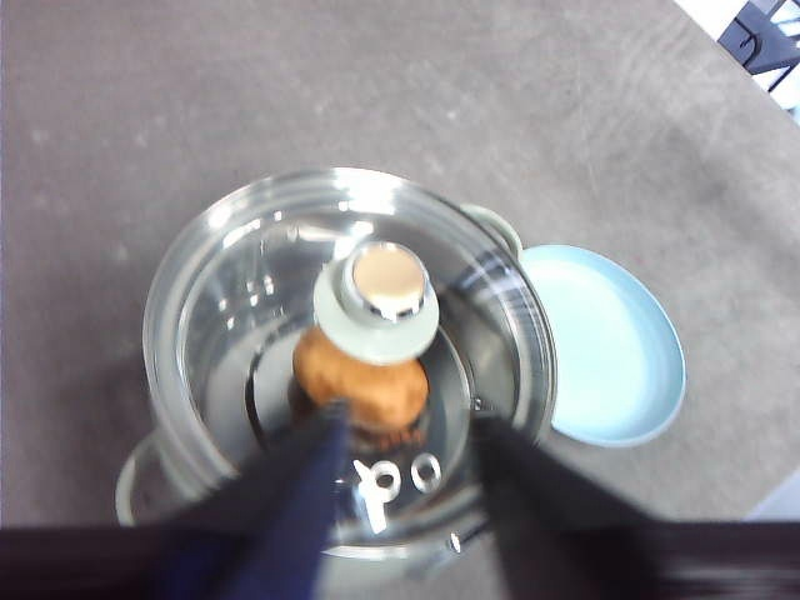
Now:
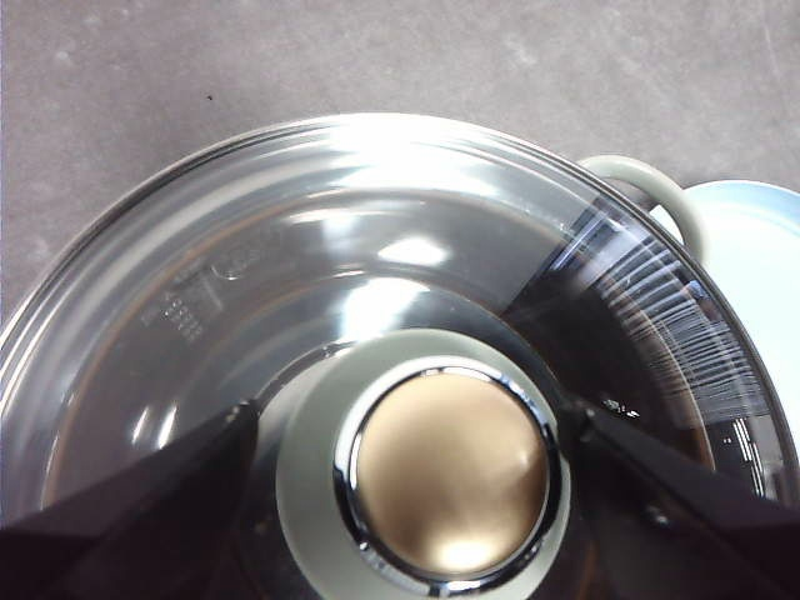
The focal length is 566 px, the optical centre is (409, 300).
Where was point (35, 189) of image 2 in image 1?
[118, 216]
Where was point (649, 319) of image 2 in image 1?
[487, 275]
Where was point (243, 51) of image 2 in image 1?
[258, 148]
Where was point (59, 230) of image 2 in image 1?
[133, 242]
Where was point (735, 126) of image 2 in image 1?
[568, 219]
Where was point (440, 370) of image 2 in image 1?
[386, 246]
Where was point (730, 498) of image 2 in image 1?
on the gripper
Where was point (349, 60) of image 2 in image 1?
[326, 160]
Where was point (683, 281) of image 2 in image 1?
[502, 256]
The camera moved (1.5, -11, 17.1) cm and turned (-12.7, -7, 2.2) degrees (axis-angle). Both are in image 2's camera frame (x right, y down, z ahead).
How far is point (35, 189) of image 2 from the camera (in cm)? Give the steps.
In image 1: (118, 216)
Lens distortion: small
Corrected for the turn = (118, 216) rotated by (12.7, 7, -2.2) degrees = (182, 100)
Shift in x = 182 − 35 = 147 px
Pixels from centre = 182 − 409 = -227 px
Depth = (focal length × move right − pixels from centre × move ahead) ÷ shift = (566 × 1.5 − (-227) × 17.1) ÷ 147 = (849 − (-3881.7)) ÷ 147 = 4730.7 ÷ 147 = 32.2 cm
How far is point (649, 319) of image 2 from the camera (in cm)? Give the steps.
In image 1: (487, 275)
Lens distortion: small
Corrected for the turn = (487, 275) rotated by (12.7, 7, -2.2) degrees = (560, 139)
Shift in y = 139 − 319 = -180 px
Pixels from centre = 139 − 300 = -161 px
Depth = (focal length × move down − pixels from centre × move ahead) ÷ shift = (566 × (-11) − (-161) × 17.1) ÷ (-180) = (-6226 − (-2753.1)) ÷ (-180) = -3472.9 ÷ (-180) = 19.3 cm
